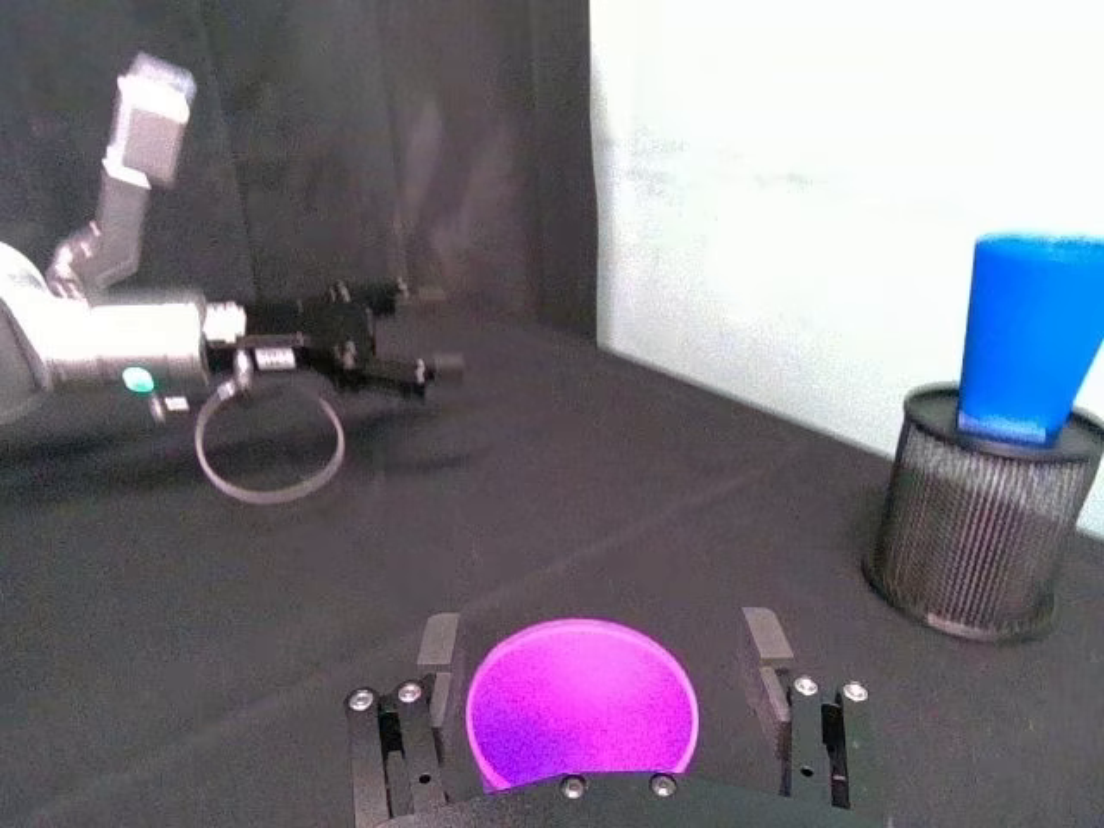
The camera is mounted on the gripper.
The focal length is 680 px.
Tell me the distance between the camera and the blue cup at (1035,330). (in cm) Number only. 28.8
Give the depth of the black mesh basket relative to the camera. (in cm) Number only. 30.2
